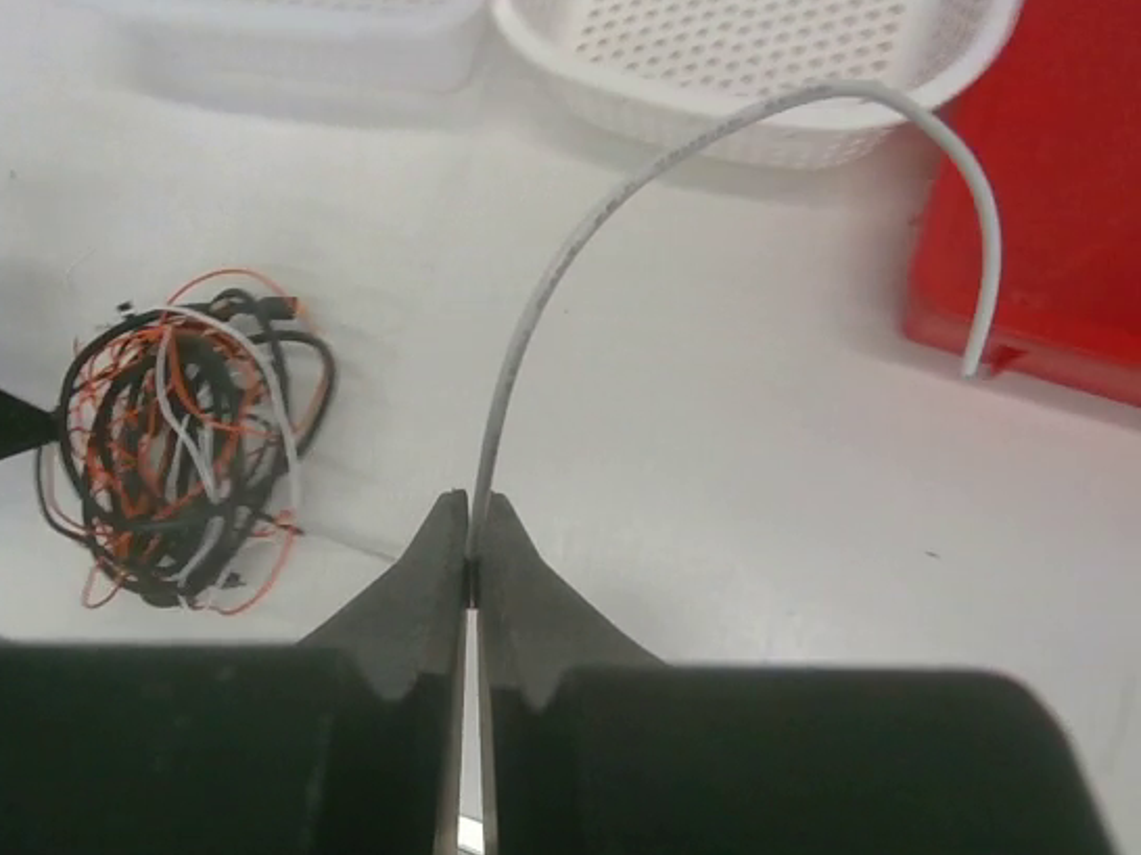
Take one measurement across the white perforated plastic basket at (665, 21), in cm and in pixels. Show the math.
Real size ≈ 22.1 cm
Opposite edges: (502, 28), (1010, 28)
Size in the image = 1010 - 502 = 508 px
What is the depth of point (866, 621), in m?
0.38
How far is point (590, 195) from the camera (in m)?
0.46
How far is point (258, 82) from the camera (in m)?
0.52
